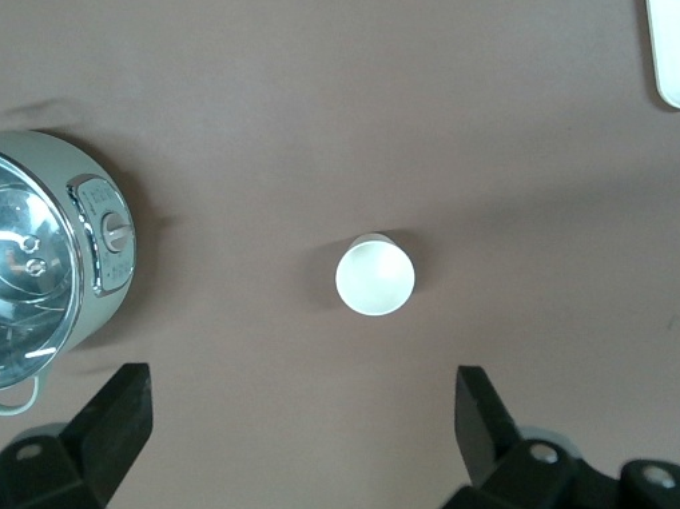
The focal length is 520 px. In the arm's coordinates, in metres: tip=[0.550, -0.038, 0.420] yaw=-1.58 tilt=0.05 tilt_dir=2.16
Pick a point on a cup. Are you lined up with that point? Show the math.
Cup: pixel (374, 278)
Where the gripper would land: (341, 210)
Gap right in the picture ≈ 0.035 m
Gap up in the picture ≈ -0.057 m
Picture right, in the arm's axes = (cos(yaw), sin(yaw)) = (cos(-1.58), sin(-1.58)) = (-0.009, -1.000)
Picture up, in the arm's axes = (-sin(yaw), cos(yaw)) = (1.000, -0.009)
Move = gap right × picture right + gap up × picture up = 0.035 × (-0.009, -1.000) + (-0.057) × (1.000, -0.009) = (-0.057, -0.034) m
Target = tip + move = (0.550, -0.038) + (-0.057, -0.034) = (0.493, -0.072) m
Distance to move = √((-0.057)² + (-0.034)²) = 0.066 m
Lined up (within 0.02 m)? 0.066 ≥ 0.02, so no
